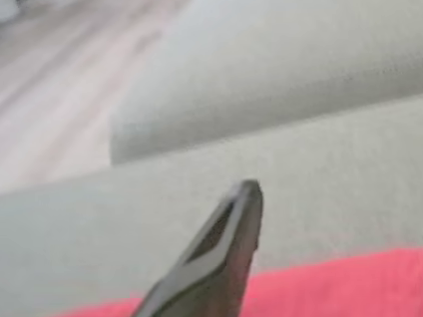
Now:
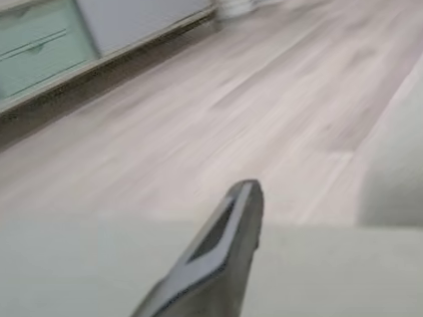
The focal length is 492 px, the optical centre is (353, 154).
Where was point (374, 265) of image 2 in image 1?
[76, 196]
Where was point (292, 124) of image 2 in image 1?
[77, 122]
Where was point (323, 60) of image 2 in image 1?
[106, 52]
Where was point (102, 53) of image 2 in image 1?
out of view
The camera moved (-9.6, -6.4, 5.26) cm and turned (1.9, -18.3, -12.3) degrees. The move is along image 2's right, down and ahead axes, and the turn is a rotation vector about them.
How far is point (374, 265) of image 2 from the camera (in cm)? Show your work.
Same point in image 1: (76, 196)
Lens distortion: small
With the camera's turn undone = (76, 196) rotated by (-1.9, 18.3, 12.3) degrees = (252, 169)
Shift in x = 252 - 374 = -122 px
Pixels from centre = 252 - 353 = -101 px
Depth = (focal length × move right - pixels from centre × move ahead) / shift = (492 × (-9.6) - (-101) × 5.26) / (-122) = (-4723.2 - (-531.26)) / (-122) = -4191.94 / (-122) = 34.4 cm
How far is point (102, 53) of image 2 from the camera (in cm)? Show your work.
Same point in image 1: out of view, so can't triangulate
Depth ≈ 225.6 cm
